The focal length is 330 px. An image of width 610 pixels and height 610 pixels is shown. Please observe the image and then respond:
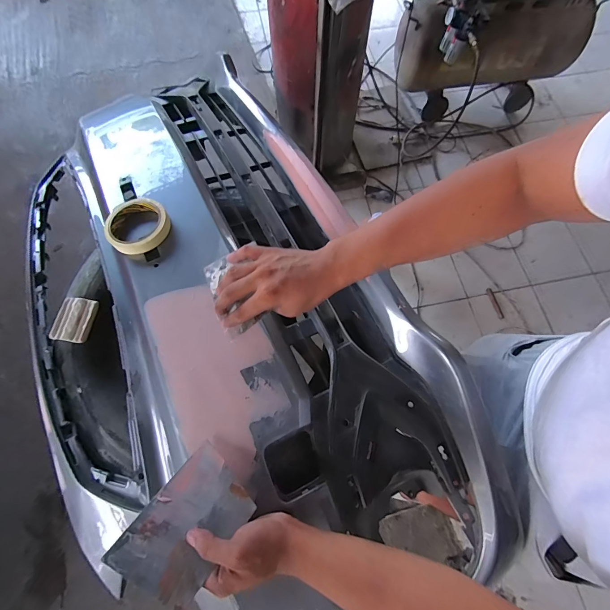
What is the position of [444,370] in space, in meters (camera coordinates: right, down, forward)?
(0.189, 0.088, 0.442)

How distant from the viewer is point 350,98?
1.397 meters

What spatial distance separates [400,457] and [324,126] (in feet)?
4.465

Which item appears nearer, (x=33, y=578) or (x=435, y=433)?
(x=435, y=433)

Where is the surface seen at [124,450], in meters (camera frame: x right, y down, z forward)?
(-0.260, 0.211, 0.473)

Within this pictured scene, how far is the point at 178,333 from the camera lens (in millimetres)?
459

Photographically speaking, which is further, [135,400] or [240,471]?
[135,400]

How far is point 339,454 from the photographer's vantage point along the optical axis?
435 mm

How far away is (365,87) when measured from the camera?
194.4cm

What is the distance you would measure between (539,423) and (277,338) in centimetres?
34.1

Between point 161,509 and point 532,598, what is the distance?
1.448 metres

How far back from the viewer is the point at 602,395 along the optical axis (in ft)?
0.904

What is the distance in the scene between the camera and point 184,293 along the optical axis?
480mm

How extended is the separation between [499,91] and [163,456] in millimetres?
2412

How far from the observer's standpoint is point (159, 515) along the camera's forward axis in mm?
362

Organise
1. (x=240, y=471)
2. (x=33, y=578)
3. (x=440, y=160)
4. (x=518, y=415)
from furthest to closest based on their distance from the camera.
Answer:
(x=440, y=160) > (x=33, y=578) > (x=518, y=415) > (x=240, y=471)

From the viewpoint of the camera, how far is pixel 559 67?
5.645 ft

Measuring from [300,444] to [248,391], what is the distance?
0.113 m

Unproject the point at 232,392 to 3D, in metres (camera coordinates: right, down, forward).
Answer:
(-0.095, 0.116, 0.432)

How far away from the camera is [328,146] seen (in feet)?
4.885

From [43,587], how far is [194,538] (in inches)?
52.46

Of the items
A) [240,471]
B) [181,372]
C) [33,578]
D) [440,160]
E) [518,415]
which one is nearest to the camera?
[240,471]

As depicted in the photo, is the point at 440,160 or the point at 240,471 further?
the point at 440,160
